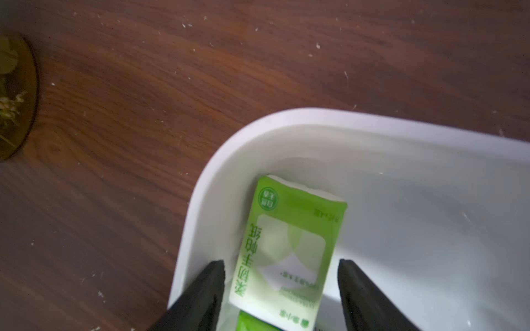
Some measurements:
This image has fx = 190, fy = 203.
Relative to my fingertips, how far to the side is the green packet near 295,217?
right: 0.01 m
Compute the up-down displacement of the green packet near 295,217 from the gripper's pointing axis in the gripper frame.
up: 0.02 m
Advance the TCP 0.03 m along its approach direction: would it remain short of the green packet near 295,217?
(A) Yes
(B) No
B
